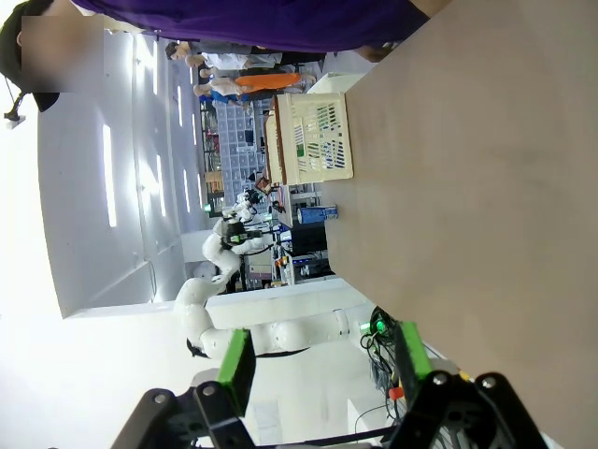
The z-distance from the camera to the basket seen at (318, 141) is 0.860 m.
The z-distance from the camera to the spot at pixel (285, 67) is 3.511 m.
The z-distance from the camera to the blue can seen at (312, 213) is 1.056 m.
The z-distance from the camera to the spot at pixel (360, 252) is 0.925 m.
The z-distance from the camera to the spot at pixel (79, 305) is 1.994 m.
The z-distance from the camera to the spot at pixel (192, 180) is 5.682 m.
